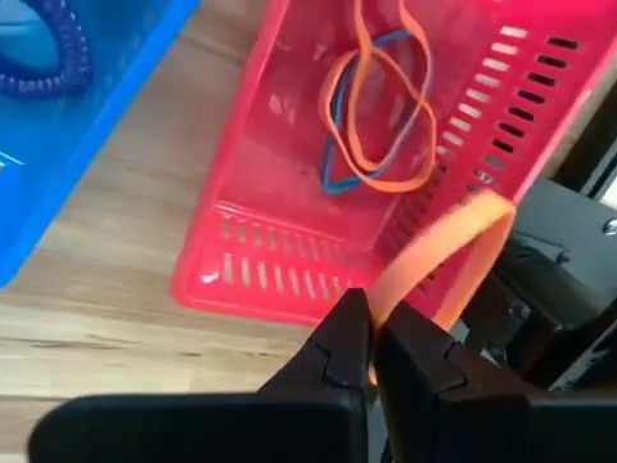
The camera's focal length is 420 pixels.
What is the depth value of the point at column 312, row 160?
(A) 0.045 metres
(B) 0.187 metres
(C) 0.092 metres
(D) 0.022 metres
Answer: B
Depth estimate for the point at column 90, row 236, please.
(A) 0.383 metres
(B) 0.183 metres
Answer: B
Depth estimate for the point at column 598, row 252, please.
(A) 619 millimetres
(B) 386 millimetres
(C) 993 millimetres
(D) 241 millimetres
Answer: D
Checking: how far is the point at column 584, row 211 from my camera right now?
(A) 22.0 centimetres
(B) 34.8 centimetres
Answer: A
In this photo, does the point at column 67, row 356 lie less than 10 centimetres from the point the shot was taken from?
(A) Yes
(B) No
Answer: B
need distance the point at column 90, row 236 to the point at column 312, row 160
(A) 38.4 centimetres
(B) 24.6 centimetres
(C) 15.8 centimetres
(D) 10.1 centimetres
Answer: D
